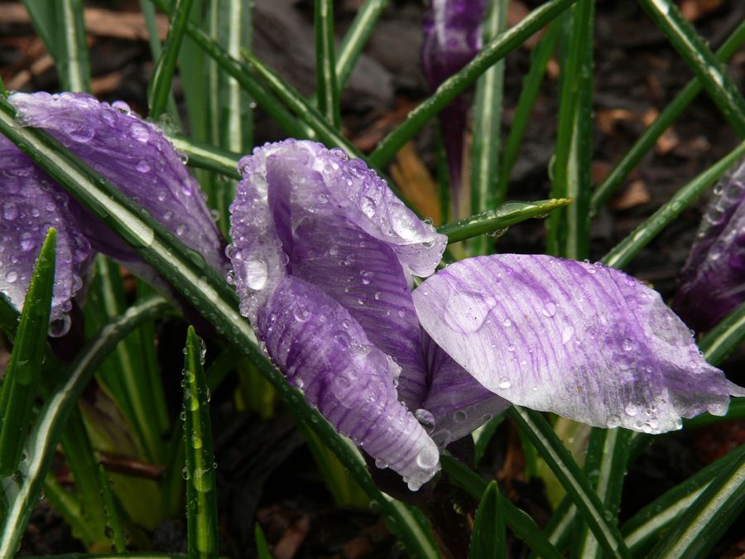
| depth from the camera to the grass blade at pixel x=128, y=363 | 0.140 meters |
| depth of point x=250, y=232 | 0.089 meters |
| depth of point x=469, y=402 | 0.093 meters |
